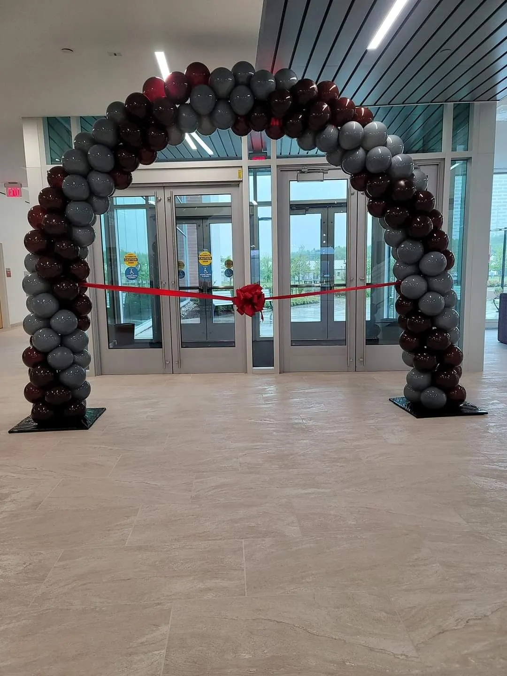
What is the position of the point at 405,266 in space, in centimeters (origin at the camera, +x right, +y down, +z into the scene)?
(136, -64, 426)

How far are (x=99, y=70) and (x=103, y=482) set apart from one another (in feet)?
12.9

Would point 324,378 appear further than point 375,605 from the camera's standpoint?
Yes

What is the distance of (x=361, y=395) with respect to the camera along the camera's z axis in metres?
5.12

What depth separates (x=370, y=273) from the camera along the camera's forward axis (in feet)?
20.9

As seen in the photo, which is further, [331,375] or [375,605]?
[331,375]

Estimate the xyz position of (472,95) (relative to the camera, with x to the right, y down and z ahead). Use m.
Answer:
(2.32, -2.57, 5.04)

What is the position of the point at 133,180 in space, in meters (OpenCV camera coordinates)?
(-1.57, -2.06, 6.20)

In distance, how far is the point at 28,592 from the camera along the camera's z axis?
2.04m

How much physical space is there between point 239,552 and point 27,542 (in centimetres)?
109

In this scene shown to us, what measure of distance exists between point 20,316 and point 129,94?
386 inches

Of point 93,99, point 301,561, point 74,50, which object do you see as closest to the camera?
point 301,561

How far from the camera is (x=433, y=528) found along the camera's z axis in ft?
8.14

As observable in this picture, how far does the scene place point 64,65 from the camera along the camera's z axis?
451cm

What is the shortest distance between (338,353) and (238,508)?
396 centimetres

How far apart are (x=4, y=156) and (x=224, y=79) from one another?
6.17 metres

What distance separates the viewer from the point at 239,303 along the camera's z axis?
15.9 ft

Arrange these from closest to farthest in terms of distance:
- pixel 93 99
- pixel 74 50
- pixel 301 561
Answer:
1. pixel 301 561
2. pixel 74 50
3. pixel 93 99

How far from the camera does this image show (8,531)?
253cm

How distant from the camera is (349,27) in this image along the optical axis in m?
3.69

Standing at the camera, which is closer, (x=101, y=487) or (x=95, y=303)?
(x=101, y=487)

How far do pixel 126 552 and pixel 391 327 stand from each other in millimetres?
4932

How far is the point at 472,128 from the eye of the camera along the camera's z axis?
19.1 ft
